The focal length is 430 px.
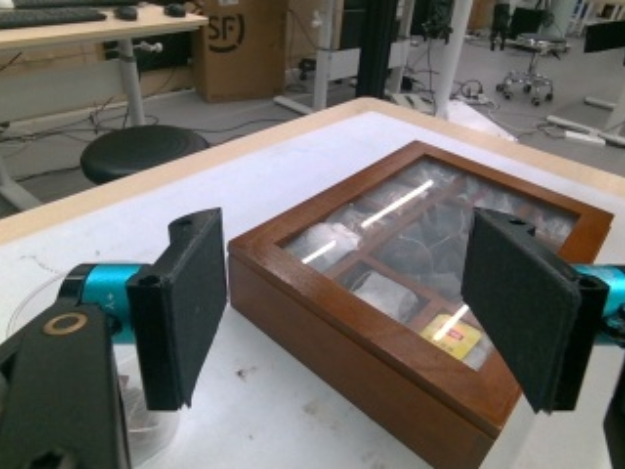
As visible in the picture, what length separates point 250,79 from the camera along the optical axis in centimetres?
276.7

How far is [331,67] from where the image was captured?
2405 millimetres

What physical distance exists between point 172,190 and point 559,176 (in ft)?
1.634

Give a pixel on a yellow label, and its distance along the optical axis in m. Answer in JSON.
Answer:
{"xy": [450, 333], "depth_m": 0.249}

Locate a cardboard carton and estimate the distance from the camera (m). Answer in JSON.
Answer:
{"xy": [241, 43], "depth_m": 2.611}

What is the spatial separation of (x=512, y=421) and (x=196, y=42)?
2802 millimetres

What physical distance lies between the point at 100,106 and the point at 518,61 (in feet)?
11.498

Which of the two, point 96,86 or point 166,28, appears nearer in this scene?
point 166,28

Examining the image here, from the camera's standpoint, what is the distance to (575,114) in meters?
2.998

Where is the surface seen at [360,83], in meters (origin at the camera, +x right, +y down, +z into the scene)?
(0.190, -0.603, 1.688)

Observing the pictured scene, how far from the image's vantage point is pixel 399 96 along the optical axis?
8.657 feet

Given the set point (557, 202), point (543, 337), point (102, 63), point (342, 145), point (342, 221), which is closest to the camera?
point (543, 337)

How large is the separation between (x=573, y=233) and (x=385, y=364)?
21.7 centimetres

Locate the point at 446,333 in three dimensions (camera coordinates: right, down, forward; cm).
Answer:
(7.8, 5.8, 24.9)

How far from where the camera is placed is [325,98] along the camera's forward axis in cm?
248.6

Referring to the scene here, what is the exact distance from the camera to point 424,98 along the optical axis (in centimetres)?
265.8

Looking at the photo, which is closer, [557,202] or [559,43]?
[557,202]

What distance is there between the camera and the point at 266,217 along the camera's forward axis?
16.93 inches

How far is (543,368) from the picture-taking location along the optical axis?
0.077m
